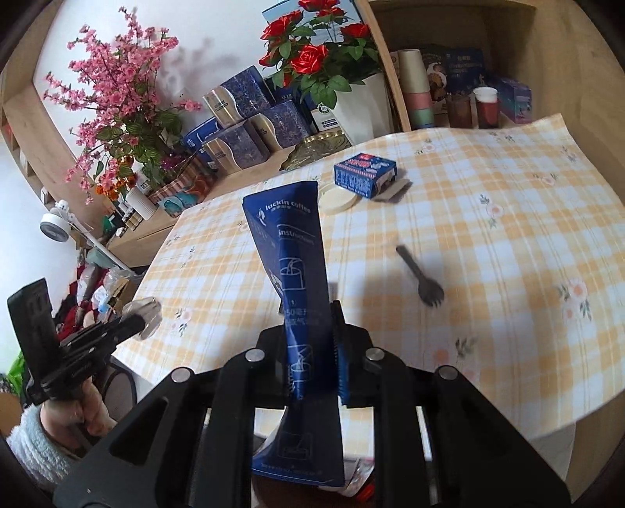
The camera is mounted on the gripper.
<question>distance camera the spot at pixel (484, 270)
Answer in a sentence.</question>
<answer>I'd estimate 0.242 m.</answer>
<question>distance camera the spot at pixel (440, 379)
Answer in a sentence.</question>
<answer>I'd estimate 0.062 m.</answer>
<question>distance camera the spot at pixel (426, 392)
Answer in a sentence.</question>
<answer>I'd estimate 0.063 m.</answer>
